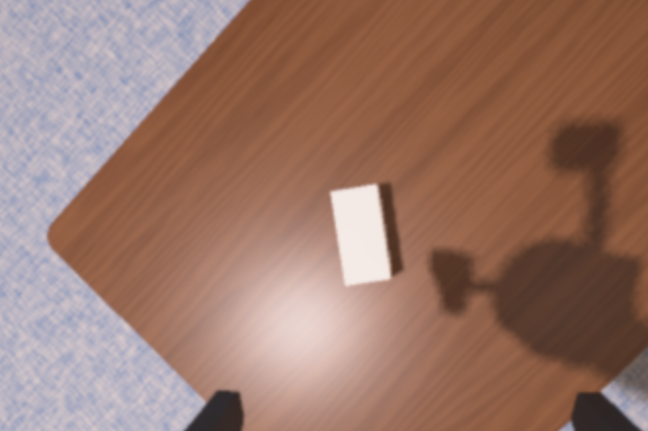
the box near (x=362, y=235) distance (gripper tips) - 203 millimetres
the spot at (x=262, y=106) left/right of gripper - Left
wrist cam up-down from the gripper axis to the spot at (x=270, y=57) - 74 millimetres up
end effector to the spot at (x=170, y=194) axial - 251 millimetres
